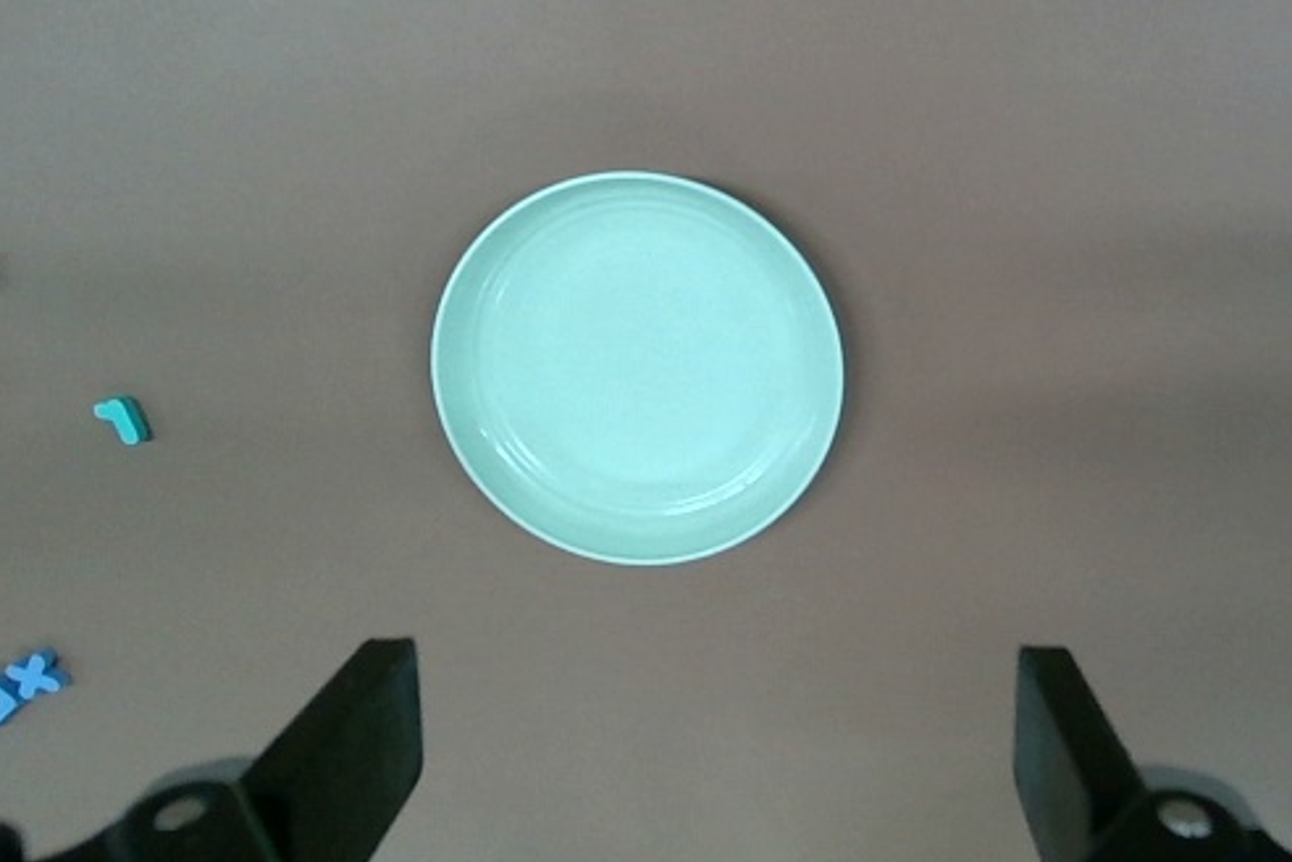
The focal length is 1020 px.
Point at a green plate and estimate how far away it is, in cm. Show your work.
Position in the image: (636, 369)
Endpoints: (431, 367), (844, 367)
Apparent size = 844 − 431 = 413 px
Real size ≈ 20.0 cm
Distance from the camera = focal length × real size / apparent size = 1020 × 20.0 / 413 = 49.4 cm
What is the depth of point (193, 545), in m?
0.545
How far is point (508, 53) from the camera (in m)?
0.479
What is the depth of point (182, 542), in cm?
54.5
